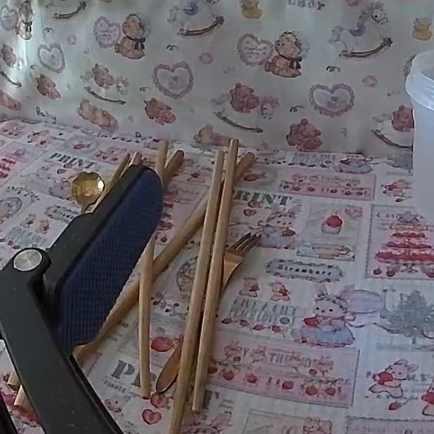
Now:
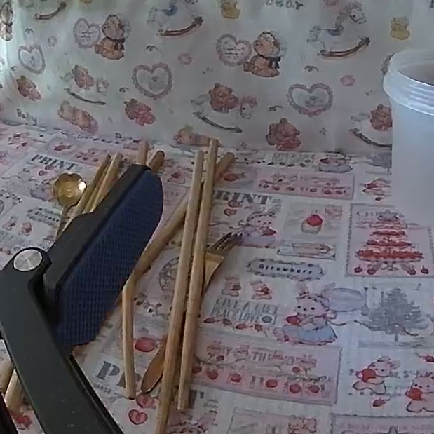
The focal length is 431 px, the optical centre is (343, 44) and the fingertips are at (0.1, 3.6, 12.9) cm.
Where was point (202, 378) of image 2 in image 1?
[218, 378]
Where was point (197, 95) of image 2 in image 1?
[218, 94]
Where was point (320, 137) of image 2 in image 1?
[341, 138]
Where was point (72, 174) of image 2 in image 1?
[91, 173]
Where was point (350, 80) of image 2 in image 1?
[373, 81]
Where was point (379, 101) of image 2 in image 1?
[401, 102]
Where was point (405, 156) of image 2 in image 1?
[425, 157]
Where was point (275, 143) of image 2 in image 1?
[296, 143]
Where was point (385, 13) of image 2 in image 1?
[407, 14]
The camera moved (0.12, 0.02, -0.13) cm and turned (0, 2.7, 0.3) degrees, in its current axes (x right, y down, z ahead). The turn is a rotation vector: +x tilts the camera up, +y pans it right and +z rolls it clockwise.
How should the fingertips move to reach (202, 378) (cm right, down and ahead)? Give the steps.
Match in image 1: (218, 378)
Lens distortion: too large to triangulate
Depth ≈ 14.7 cm
Right of the camera ≈ -6.5 cm
Down from the camera ≈ 15.5 cm
Offset = (right, down, depth) - fingertips = (-6.5, 15.5, 14.7) - (0.1, 3.6, 12.9) = (-6.6, 11.9, 1.8) cm
Between the fingers? no
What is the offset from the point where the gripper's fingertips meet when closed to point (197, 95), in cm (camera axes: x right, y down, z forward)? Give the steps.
Match in image 1: (218, 94)
Lens distortion: small
With the camera's turn undone = (218, 94) rotated by (0, -2.7, -0.3) degrees = (196, 95)
Disparity in x = 196 - 197 = -1 px, too small to triangulate
Depth ≈ 34.2 cm
Right of the camera ≈ -12.1 cm
Down from the camera ≈ 4.2 cm
Offset = (right, down, depth) - fingertips = (-12.1, 4.2, 34.2) - (0.1, 3.6, 12.9) = (-12.2, 0.6, 21.3) cm
Between the fingers? no
